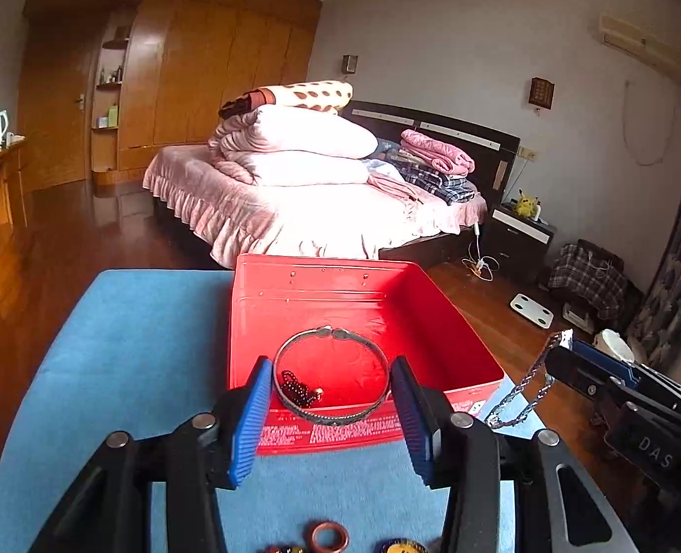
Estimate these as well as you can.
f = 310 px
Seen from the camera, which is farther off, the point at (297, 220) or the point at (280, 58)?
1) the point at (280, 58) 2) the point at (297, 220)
1
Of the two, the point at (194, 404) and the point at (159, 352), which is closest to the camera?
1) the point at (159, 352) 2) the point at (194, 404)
2
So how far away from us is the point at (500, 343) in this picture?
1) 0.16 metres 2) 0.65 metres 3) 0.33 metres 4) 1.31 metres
4
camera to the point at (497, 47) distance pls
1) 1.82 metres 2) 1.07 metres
1
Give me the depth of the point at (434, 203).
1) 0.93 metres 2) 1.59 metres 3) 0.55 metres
2
